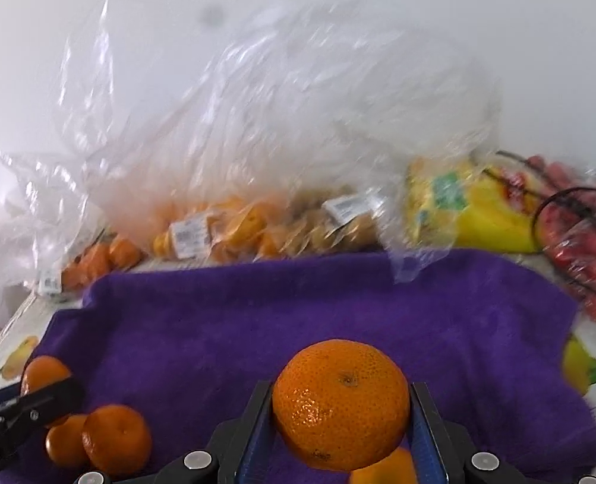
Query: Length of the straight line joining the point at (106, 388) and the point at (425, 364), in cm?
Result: 23.0 cm.
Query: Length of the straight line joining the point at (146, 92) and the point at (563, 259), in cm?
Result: 31.9 cm.
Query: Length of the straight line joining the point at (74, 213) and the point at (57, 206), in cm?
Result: 2.8 cm.
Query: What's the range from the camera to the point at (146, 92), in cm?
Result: 23.7 cm.
